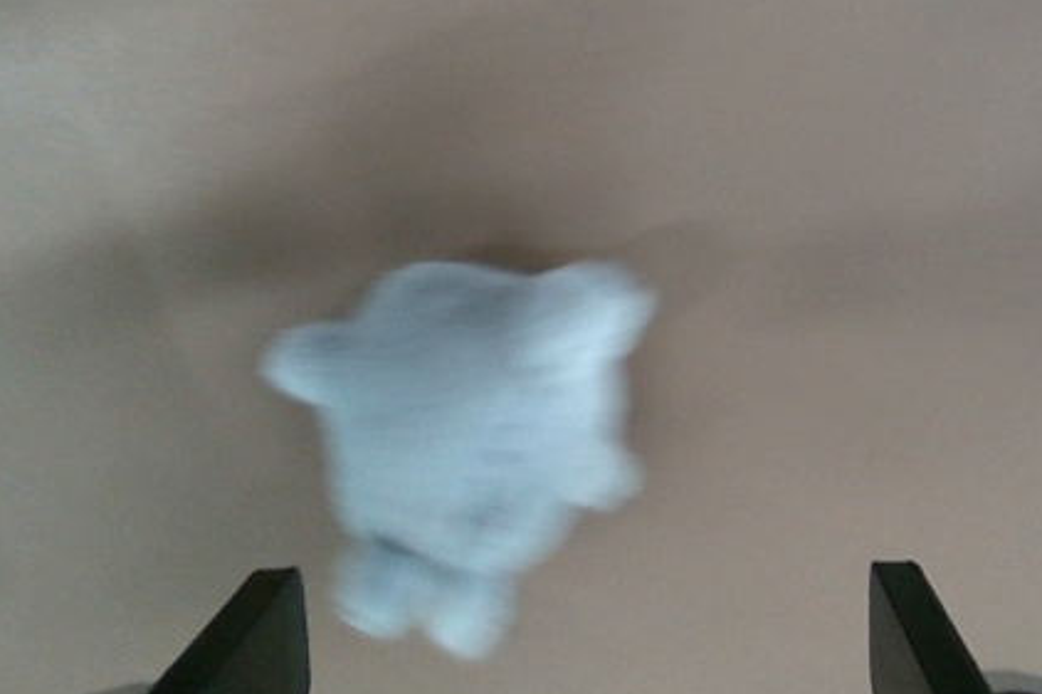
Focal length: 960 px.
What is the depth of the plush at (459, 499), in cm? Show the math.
Real span ≈ 12.4 cm
Edge pixels: (459, 263), (459, 655)
Span in pixels = 655 - 263 = 392 px
Distance = focal length * real span / span in pixels = 960 * 12.4 / 392 = 30.4 cm
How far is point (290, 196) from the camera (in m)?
0.319
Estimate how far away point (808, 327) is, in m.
0.331
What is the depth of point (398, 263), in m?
0.325
